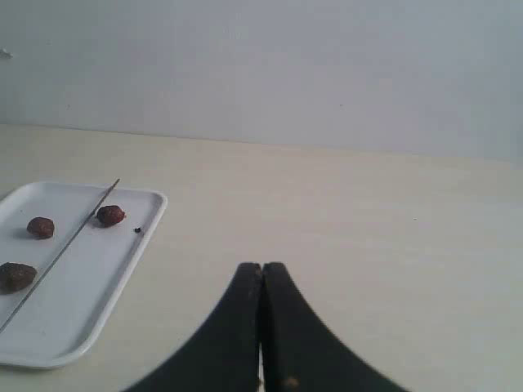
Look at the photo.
Would you need to add to the tray located at (x=97, y=278)'s x-coordinate to reach the centre's x?
Yes.
In the camera image, if the gripper moves a little to the left, is it moving away from or toward the dates?
Toward.
If the dates must leave the photo by the nearest side, which way does it travel, right or left?
Left.
